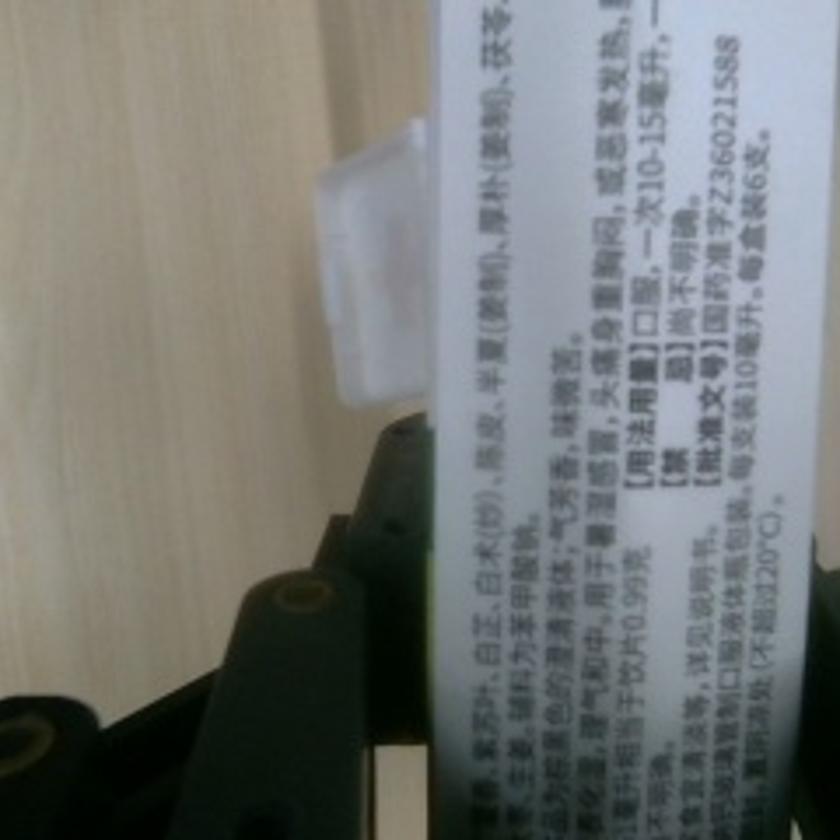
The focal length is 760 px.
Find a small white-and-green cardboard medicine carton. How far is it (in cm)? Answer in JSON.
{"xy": [635, 421], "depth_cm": 6.2}
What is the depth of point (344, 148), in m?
0.274
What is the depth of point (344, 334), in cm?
22.4
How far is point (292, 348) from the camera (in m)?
0.276
